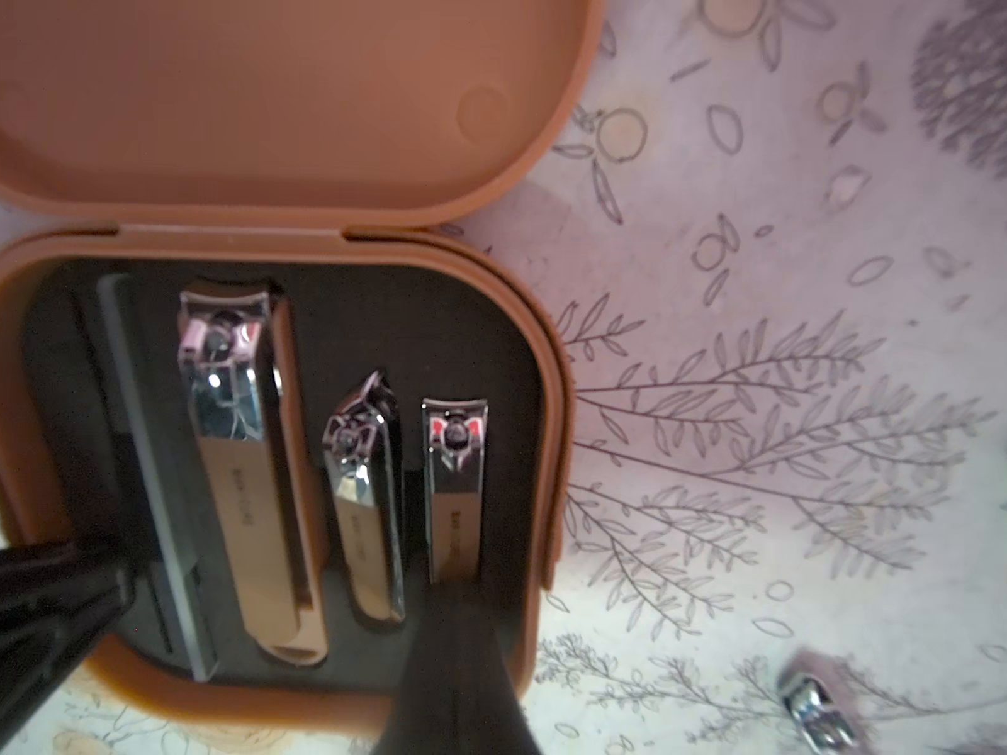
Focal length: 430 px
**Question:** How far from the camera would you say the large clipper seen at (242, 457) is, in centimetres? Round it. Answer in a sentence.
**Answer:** The z-distance from the camera to the large clipper seen at (242, 457) is 8 centimetres.

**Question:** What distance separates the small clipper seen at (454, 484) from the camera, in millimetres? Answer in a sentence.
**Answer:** Along the camera's viewing axis, the small clipper seen at (454, 484) is 88 millimetres out.

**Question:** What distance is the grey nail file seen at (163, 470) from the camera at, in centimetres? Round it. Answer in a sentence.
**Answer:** Along the camera's viewing axis, the grey nail file seen at (163, 470) is 9 centimetres out.

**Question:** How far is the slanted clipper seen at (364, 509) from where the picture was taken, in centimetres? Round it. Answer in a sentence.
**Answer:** Looking through the camera, the slanted clipper seen at (364, 509) is about 9 centimetres away.

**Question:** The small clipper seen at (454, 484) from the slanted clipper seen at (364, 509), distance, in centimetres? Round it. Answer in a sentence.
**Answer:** The straight-line distance between the small clipper seen at (454, 484) and the slanted clipper seen at (364, 509) is 2 centimetres.

